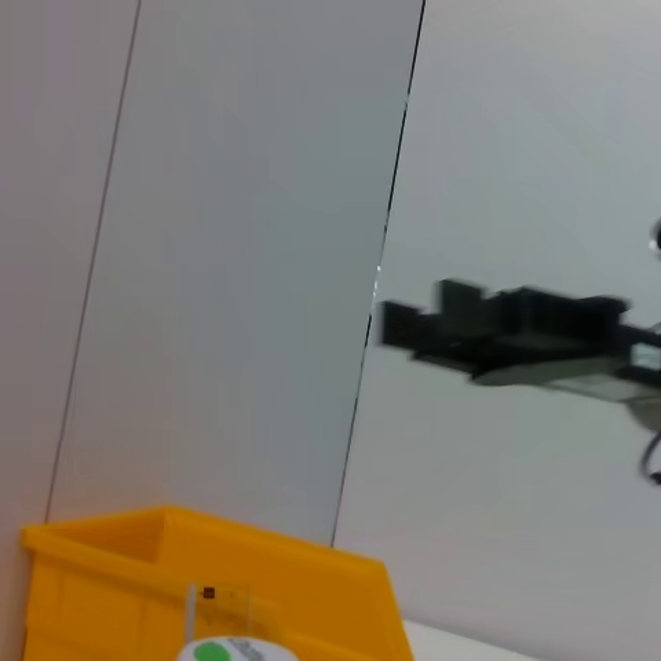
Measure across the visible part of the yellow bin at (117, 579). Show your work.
True size ≈ 22.1 cm
Edge pixels: (30, 583), (390, 583)
Size in the image = 390 - 30 = 360 px
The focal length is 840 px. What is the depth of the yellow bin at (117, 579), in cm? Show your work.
Distance from the camera = focal length * true size / size in the image = 840 * 22.1 / 360 = 51.6 cm
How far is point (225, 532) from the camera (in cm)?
60.8
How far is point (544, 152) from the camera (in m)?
0.86
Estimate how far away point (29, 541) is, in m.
0.51
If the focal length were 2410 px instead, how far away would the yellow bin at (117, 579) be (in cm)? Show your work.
Distance from the camera = focal length * true size / size in the image = 2410 * 22.1 / 360 = 147.9 cm
